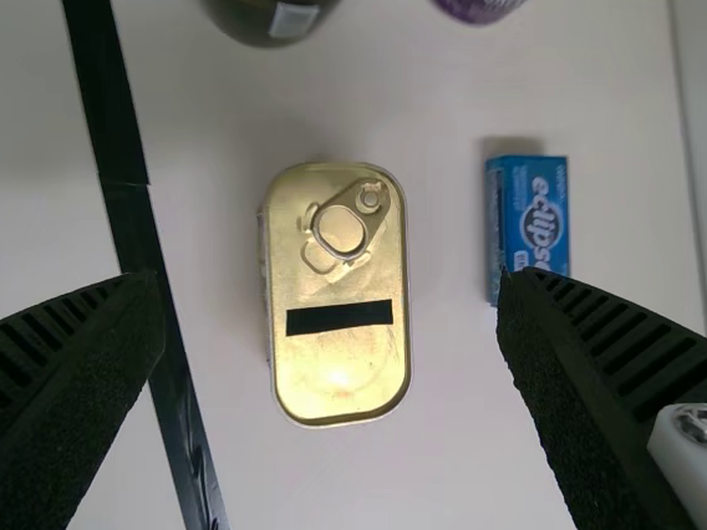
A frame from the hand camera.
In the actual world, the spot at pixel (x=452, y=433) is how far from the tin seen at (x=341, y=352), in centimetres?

roughly 11.1 cm

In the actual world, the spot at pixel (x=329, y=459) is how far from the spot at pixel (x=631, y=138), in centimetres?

roughly 24.7 cm

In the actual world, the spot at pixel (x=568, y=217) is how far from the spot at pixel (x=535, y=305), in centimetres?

roughly 17.0 cm

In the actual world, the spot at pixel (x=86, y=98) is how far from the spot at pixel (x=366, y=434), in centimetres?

roughly 20.2 cm

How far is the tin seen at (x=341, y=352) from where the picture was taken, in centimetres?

Roughly 18.6 cm.

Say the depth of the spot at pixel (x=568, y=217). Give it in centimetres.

It's 24.7 cm away.

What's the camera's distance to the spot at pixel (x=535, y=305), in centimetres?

Looks like 9.7 cm.

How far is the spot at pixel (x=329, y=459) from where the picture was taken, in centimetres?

Looks like 24.5 cm.

